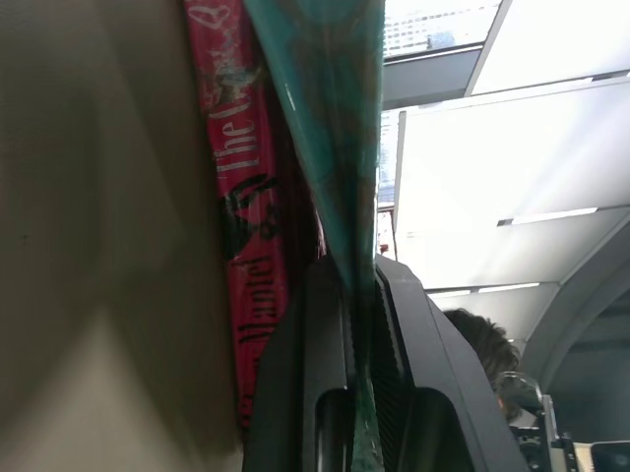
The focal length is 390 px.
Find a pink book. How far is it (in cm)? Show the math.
Pixel: (245, 196)
Edge pixels: (222, 212), (278, 205)
Span in pixels = √((278 − 222)² + (212 − 205)²) = 56 px
True span ≈ 1.5 cm
Distance = focal length × true span / span in pixels = 390 × 1.5 / 56 = 10.4 cm
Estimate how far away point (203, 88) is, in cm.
9.8
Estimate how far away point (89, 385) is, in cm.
6.9
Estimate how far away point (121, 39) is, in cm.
8.0
